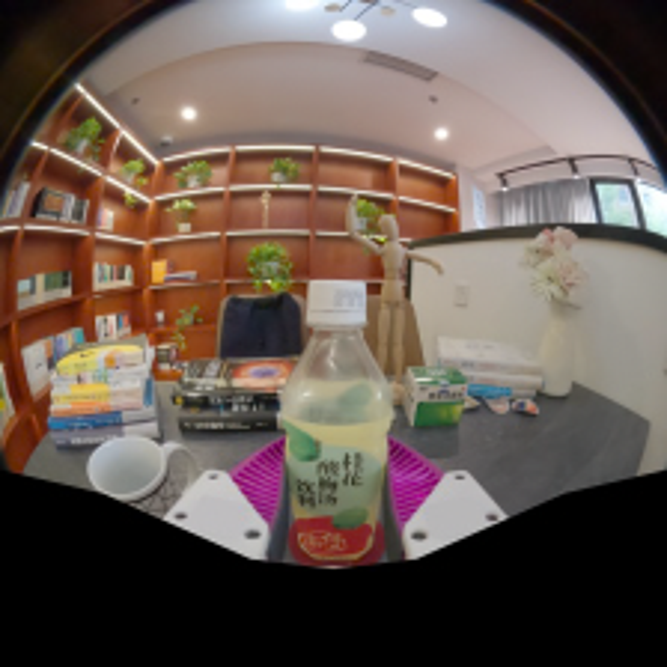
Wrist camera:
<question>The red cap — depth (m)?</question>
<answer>I can't find the red cap in this picture.</answer>
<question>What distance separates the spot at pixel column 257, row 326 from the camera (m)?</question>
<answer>0.966 meters</answer>
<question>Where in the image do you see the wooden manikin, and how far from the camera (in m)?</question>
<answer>column 388, row 299, 0.427 meters</answer>
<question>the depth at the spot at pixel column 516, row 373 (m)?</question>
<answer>0.415 meters</answer>
